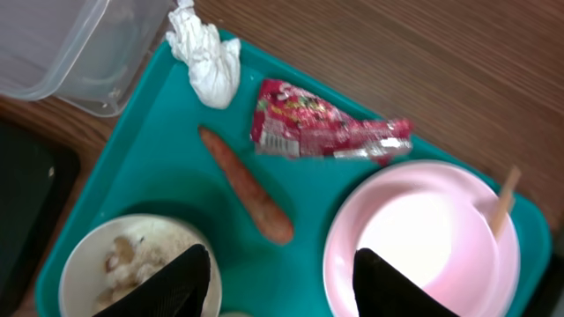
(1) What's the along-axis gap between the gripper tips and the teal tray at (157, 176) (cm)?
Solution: Around 15.4 cm forward.
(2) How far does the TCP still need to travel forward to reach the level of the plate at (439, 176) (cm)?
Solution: Close to 16.1 cm.
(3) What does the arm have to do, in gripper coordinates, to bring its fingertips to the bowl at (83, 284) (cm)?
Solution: The hand-frame displacement from the fingertips to the bowl at (83, 284) is 16.0 cm to the left, 11.9 cm down and 8.9 cm forward.
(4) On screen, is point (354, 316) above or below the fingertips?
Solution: In the image, point (354, 316) is below the fingertips.
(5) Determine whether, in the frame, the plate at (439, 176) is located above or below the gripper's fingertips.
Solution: The plate at (439, 176) appears above the gripper's fingertips in the frame.
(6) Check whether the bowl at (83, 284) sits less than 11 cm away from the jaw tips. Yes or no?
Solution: No.
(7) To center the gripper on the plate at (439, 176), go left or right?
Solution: For the plate at (439, 176), it's right.
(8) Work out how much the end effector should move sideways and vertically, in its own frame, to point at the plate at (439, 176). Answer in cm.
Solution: Aligning the claw with the plate at (439, 176) in the tool frame takes 14.6 cm to the right and 5.9 cm down.
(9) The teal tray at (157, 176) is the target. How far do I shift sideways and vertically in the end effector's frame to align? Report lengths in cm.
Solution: Move the gripper 11.3 cm to the left and 5.5 cm down.
